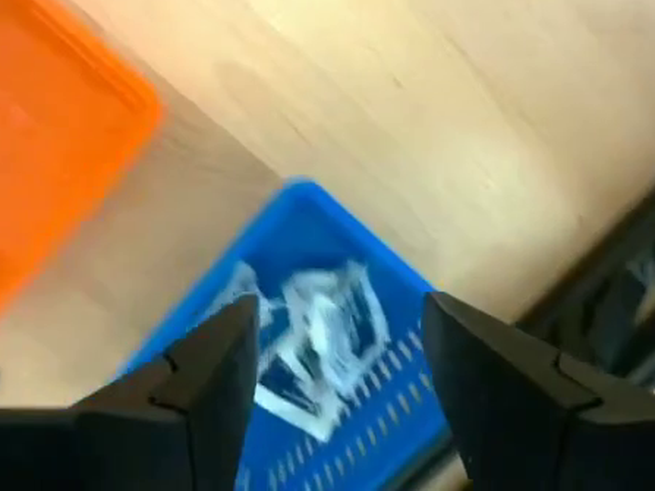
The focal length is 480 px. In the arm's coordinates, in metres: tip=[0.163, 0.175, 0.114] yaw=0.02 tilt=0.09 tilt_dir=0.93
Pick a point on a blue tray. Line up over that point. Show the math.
Blue tray: at (302, 235)
Going straight down, the gripper lands at: (301, 197)
Offset right in the picture ≈ 0.001 m
Offset up in the picture ≈ -0.018 m
Picture right, in the arm's axes = (cos(yaw), sin(yaw)) = (cos(0.02), sin(0.02)) = (1.000, 0.020)
Picture up, in the arm's axes = (-sin(yaw), cos(yaw)) = (-0.020, 1.000)
Move = offset right × picture right + offset up × picture up = 0.001 × (1.000, 0.020) + (-0.018) × (-0.020, 1.000) = (0.001, -0.018) m
Target = tip + move = (0.163, 0.175) + (0.001, -0.018) = (0.164, 0.157) m
Distance to move = √(0.001² + (-0.018)²) = 0.018 m
Lined up already (within 0.02 m)? 0.018 < 0.02, so yes
